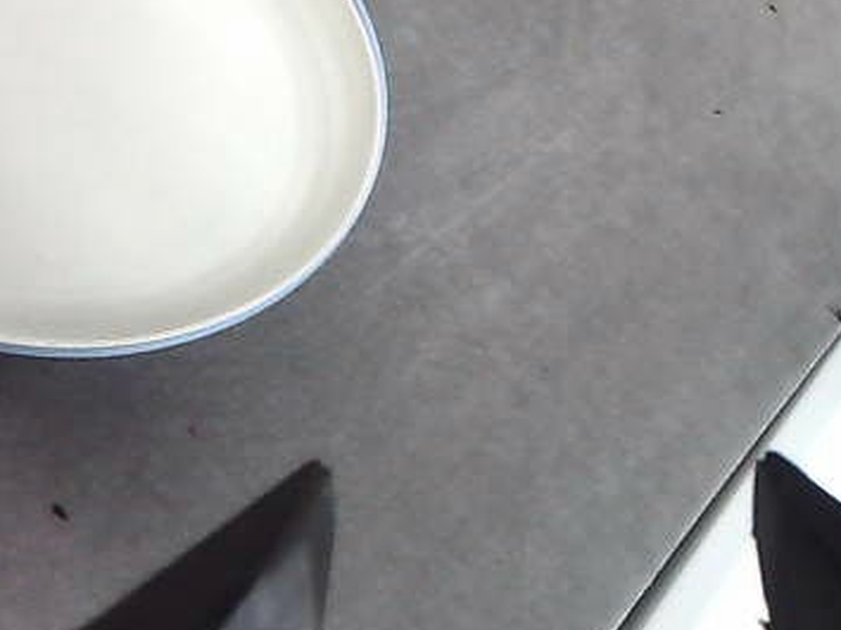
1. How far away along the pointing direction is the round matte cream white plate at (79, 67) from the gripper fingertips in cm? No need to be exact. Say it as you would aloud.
Twenty-four centimetres.
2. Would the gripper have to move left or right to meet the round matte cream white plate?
Left.
